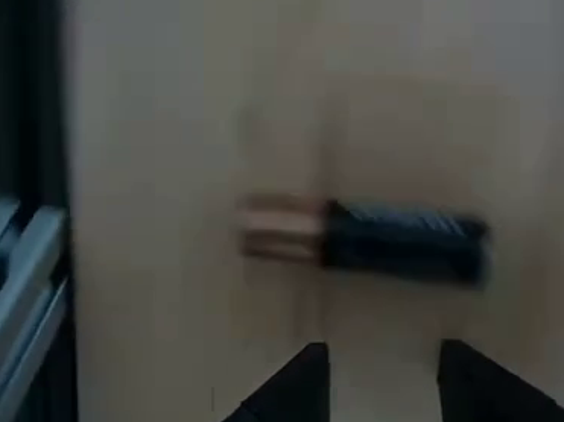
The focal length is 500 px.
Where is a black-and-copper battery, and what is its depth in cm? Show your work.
Location: (414, 243)
Edges: (243, 224), (490, 253)
Size in pixels = √((490 − 243)² + (253 − 224)²) = 249 px
Actual size ≈ 5.3 cm
Depth = focal length × actual size / size in pixels = 500 × 5.3 / 249 = 10.6 cm
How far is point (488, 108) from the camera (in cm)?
9.5
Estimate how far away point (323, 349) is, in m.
0.100
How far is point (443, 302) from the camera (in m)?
0.107
